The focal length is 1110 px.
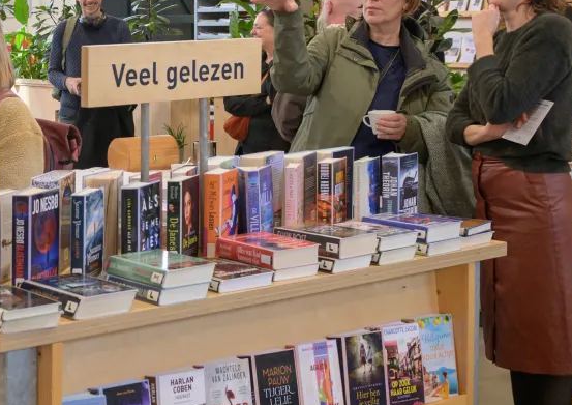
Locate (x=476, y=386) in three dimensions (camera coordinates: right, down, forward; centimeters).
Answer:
(57, 55, 331)

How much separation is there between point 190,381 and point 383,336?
0.65m

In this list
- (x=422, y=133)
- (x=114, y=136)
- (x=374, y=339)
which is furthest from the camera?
(x=114, y=136)

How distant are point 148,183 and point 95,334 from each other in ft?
1.50

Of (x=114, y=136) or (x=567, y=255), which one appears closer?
(x=567, y=255)

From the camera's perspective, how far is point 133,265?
8.25 ft

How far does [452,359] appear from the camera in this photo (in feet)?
10.6

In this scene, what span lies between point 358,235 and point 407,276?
33cm

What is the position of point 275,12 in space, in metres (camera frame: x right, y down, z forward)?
(-0.03, -0.58, 3.43)

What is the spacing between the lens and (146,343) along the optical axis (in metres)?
2.61

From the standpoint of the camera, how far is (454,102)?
12.9 feet

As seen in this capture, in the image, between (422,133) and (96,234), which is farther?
(422,133)

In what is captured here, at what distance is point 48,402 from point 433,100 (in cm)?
186

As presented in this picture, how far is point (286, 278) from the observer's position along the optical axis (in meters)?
2.72

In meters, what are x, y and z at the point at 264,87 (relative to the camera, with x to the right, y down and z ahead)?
(-0.10, -0.55, 5.34)

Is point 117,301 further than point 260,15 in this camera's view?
No

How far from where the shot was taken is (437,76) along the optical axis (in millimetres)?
3689

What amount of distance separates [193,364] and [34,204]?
57 centimetres

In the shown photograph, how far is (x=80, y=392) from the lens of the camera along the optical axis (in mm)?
2490

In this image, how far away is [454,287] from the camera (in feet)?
10.7

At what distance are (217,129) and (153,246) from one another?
5.76 meters

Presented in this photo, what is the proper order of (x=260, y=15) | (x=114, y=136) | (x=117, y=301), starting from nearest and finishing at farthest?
(x=117, y=301) < (x=260, y=15) < (x=114, y=136)

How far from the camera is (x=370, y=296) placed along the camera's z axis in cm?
310
